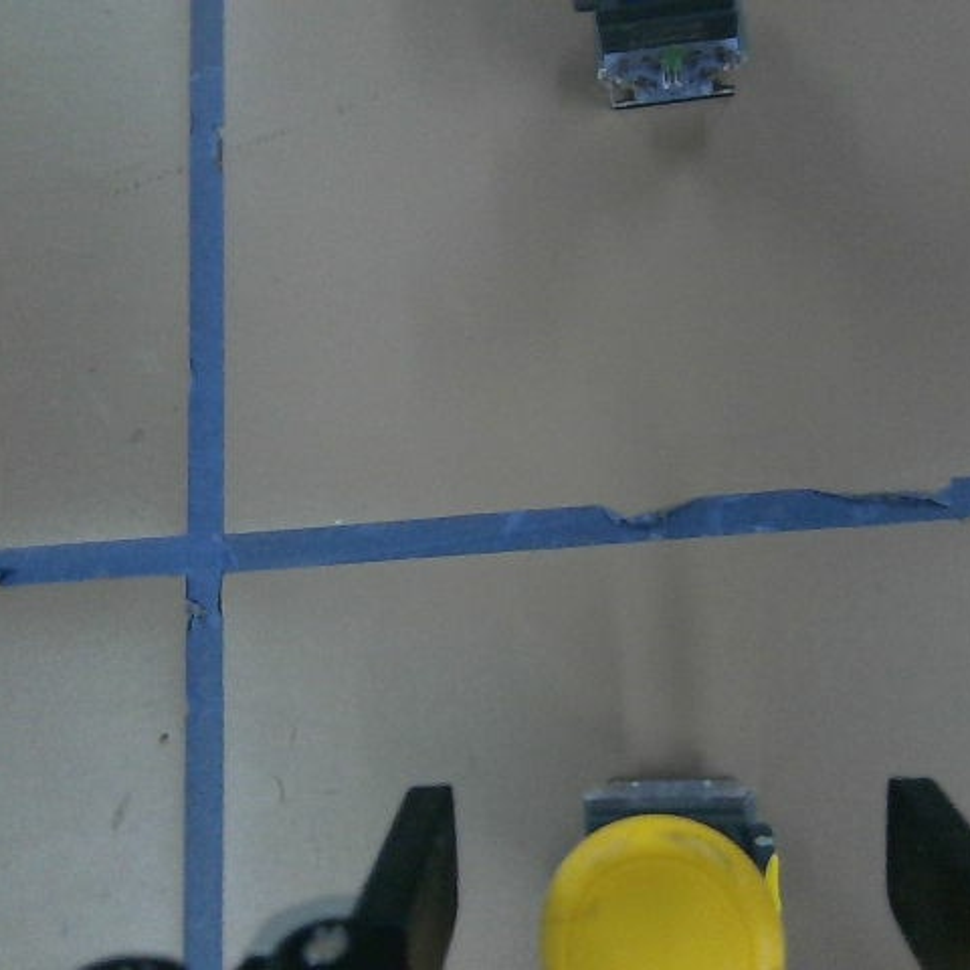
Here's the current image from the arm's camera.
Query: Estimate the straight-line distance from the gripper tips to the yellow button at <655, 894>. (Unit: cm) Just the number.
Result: 2.0
